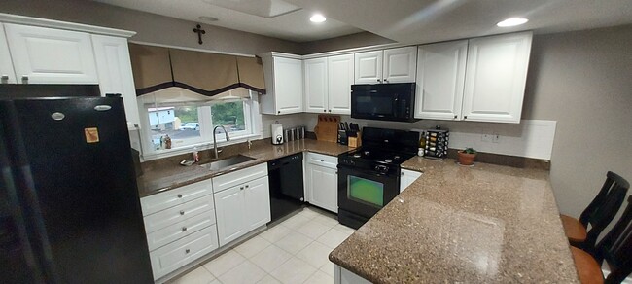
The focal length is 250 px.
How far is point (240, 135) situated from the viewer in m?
3.26

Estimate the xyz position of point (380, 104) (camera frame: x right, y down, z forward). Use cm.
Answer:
(69, -40, 266)

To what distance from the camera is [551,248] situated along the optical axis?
44.4 inches

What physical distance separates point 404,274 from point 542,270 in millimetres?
549

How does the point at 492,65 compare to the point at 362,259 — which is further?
the point at 492,65

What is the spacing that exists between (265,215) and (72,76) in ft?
6.69

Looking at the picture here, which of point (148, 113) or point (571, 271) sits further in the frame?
point (148, 113)

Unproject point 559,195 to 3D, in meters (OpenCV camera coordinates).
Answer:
(2.12, 0.47, 2.18)

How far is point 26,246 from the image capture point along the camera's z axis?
4.44ft

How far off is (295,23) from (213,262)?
253 cm

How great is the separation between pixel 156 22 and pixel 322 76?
5.92 ft

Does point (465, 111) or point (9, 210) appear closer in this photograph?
point (9, 210)

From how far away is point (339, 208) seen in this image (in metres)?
2.97

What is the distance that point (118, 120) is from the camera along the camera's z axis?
1.59 meters

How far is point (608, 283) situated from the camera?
1243mm

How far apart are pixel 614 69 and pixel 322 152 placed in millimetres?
2520

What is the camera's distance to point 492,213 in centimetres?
146

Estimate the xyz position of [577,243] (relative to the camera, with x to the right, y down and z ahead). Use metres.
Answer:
(1.75, 0.68, 1.68)

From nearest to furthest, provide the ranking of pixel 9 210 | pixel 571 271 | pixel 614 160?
1. pixel 571 271
2. pixel 9 210
3. pixel 614 160

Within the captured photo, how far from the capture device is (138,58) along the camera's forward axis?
85.9 inches

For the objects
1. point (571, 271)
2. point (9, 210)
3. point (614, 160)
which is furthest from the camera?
point (614, 160)

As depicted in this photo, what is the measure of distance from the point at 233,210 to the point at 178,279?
28.2 inches

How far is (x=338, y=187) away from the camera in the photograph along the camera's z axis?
2926mm
